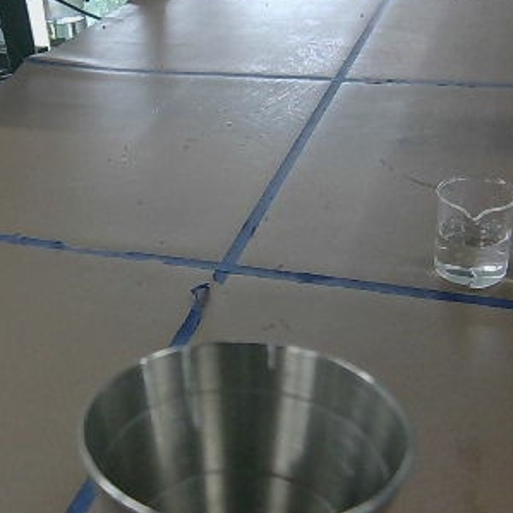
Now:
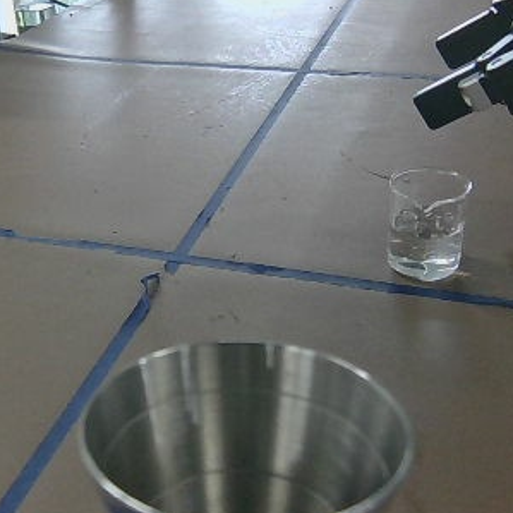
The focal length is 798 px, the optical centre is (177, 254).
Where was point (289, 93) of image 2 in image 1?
[325, 102]
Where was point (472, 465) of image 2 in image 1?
out of view
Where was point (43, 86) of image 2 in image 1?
[82, 99]
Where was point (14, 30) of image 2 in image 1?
[46, 42]
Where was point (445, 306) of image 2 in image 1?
[494, 313]
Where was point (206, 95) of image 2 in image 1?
[243, 105]
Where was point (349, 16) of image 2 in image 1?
[380, 23]
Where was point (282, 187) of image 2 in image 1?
[324, 197]
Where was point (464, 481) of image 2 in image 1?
out of view
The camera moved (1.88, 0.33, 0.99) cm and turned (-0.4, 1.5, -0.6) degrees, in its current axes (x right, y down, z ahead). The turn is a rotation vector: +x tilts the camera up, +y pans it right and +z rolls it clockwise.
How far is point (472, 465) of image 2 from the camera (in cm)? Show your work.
Same point in image 1: out of view, so can't triangulate
Depth by eye: about 37.6 cm
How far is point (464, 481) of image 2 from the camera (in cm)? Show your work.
Same point in image 1: out of view, so can't triangulate
Depth by eye: about 36.8 cm
